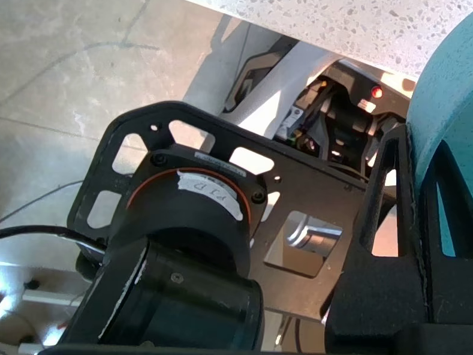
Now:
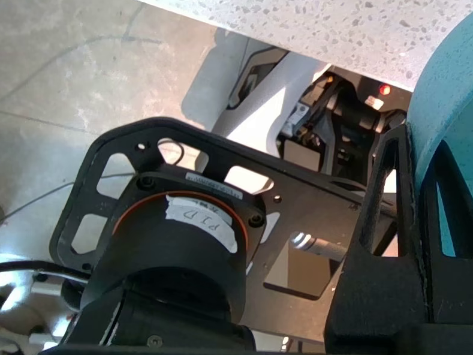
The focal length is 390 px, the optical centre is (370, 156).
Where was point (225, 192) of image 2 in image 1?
[230, 169]
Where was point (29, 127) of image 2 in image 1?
[26, 132]
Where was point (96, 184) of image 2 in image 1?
[112, 163]
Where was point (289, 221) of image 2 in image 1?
[288, 200]
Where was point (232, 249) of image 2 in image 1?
[238, 217]
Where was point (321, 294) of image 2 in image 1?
[316, 274]
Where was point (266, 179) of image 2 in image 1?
[267, 161]
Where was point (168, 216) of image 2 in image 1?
[180, 187]
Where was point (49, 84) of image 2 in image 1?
[47, 89]
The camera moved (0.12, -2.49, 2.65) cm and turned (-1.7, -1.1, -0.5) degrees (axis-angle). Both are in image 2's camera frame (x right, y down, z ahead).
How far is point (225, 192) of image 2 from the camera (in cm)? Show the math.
In image 1: (230, 169)
Lens distortion: small
Without the rotation = (230, 169) rotated by (1.7, 1.1, 0.5) degrees = (238, 156)
Shift in y = 156 - 192 = -36 px
Pixels from centre = 156 - 156 = 0 px
Depth = (focal length * move down - pixels from centre * move ahead) / shift = (390 * (-2.49) - 0 * 2.65) / (-36) = (-971.1 - 0) / (-36) = -971.1 / (-36) = 27.0 cm
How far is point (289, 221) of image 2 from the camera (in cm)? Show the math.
In image 1: (288, 200)
Lens distortion: small
Without the rotation = (288, 200) rotated by (1.7, 1.1, 0.5) degrees = (296, 187)
Shift in y = 187 - 221 = -34 px
Pixels from centre = 187 - 156 = 31 px
Depth = (focal length * move down - pixels from centre * move ahead) / shift = (390 * (-2.49) - 31 * 2.65) / (-34) = (-971.1 - 82.15) / (-34) = -1053.25 / (-34) = 31.0 cm
